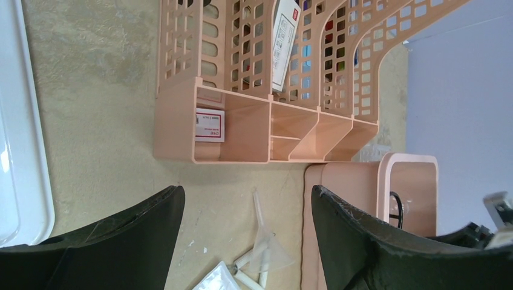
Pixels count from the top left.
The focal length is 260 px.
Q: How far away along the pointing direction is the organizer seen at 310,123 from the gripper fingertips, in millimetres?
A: 152 mm
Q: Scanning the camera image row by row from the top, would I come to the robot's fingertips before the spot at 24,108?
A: no
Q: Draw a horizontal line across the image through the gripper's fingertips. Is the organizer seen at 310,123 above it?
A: yes
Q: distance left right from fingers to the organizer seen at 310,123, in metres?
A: right: 0.069 m
